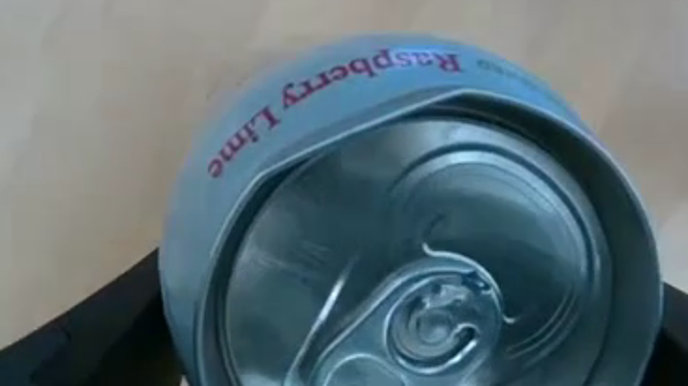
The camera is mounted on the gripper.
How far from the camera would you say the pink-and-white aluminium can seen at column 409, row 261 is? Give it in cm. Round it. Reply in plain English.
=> Measured from the camera, the pink-and-white aluminium can seen at column 409, row 261 is 7 centimeters away.
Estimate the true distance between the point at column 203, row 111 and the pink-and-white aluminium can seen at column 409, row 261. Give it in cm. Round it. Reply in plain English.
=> The real-world distance between the point at column 203, row 111 and the pink-and-white aluminium can seen at column 409, row 261 is approximately 16 centimeters.
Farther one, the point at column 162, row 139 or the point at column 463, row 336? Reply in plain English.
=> Of the point at column 162, row 139 and the point at column 463, row 336, the one with the larger depth is the point at column 162, row 139.
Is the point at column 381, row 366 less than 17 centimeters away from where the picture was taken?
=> Yes
